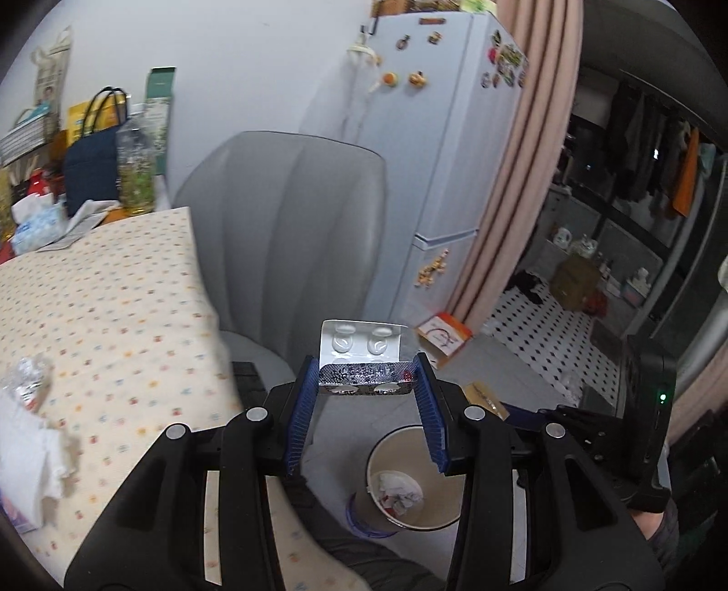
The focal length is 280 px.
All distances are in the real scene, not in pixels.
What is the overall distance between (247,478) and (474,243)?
4.368 ft

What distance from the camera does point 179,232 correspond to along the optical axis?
0.394m

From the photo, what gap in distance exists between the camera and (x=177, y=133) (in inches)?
26.04

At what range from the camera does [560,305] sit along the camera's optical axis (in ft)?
6.796

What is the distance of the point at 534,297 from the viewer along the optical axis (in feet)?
6.763

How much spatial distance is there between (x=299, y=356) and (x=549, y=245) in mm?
2688

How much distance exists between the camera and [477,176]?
3.046 feet

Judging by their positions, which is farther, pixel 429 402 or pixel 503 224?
pixel 503 224

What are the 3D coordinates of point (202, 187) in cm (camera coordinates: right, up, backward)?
(-33.5, 21.5, -48.6)

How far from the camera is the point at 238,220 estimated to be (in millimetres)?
524

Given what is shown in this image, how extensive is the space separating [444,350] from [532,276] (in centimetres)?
174.9

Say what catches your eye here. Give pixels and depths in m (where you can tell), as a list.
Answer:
- dotted tablecloth (104, 309)
- silver pill blister pack (361, 359): 0.126 m
- grey chair (291, 235): 0.502 m
- white fridge (436, 149): 0.788 m
- crumpled plastic wrapper (29, 378)
- round waste bin (411, 483): 0.610 m

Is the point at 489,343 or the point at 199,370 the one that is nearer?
the point at 199,370

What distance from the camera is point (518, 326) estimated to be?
5.428 ft

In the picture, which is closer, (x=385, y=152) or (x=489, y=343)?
(x=385, y=152)

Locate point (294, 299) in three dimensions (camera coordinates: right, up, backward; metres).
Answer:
(-0.132, -0.016, -0.525)

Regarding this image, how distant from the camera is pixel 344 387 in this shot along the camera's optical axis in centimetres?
11.7

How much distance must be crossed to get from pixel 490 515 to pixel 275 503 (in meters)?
0.170
